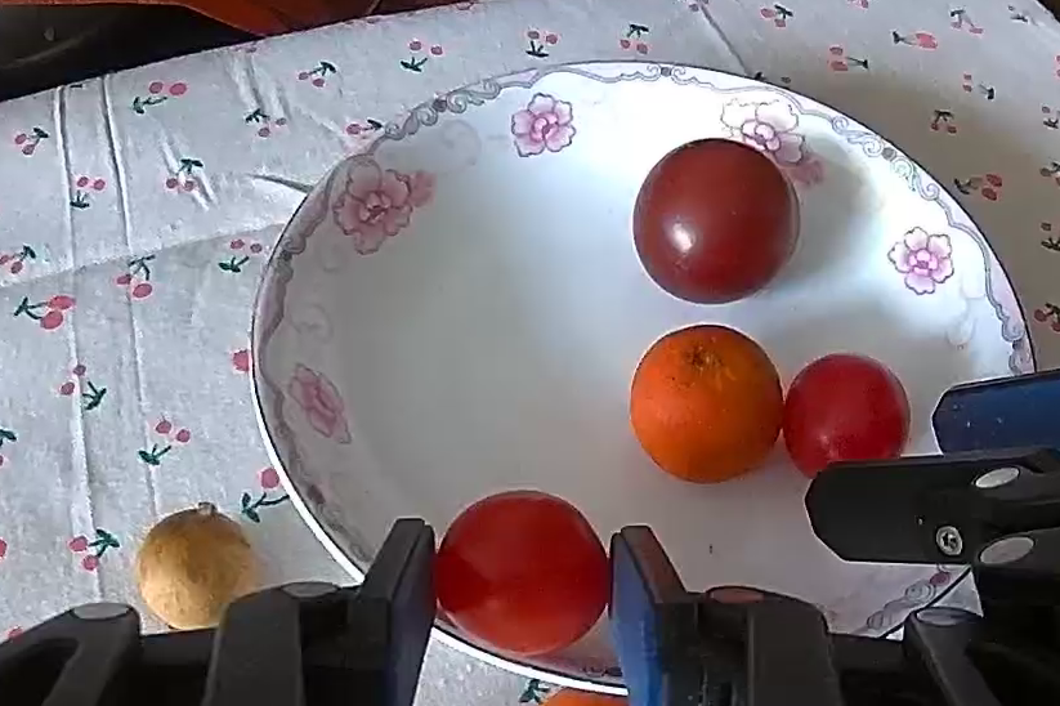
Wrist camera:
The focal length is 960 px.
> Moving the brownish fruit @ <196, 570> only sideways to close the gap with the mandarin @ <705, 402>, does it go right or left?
right
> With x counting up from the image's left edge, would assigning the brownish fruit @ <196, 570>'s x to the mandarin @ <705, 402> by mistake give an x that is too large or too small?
too small
